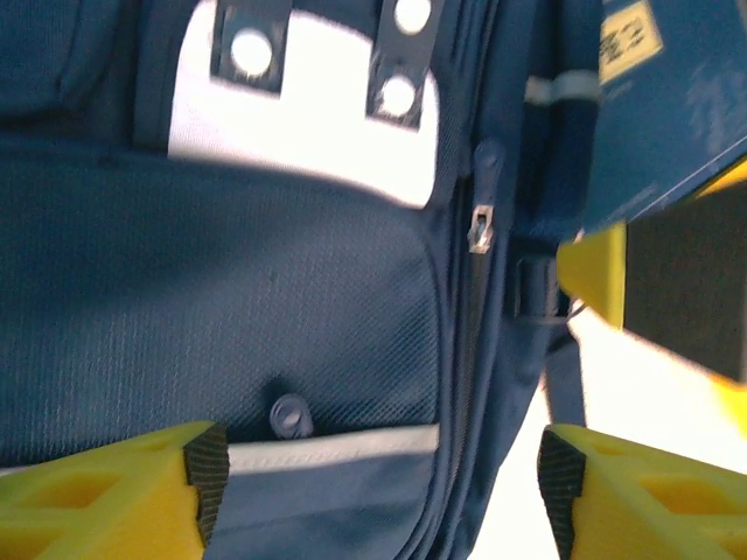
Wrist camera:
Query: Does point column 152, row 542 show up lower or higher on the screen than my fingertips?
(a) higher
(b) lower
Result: (b) lower
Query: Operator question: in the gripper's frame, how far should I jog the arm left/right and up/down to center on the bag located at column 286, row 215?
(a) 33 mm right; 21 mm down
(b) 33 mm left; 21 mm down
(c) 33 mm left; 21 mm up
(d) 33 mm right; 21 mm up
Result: (c) 33 mm left; 21 mm up
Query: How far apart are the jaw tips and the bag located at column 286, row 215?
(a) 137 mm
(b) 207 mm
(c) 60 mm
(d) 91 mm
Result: (d) 91 mm
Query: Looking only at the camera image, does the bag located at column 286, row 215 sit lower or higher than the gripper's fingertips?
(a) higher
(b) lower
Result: (a) higher
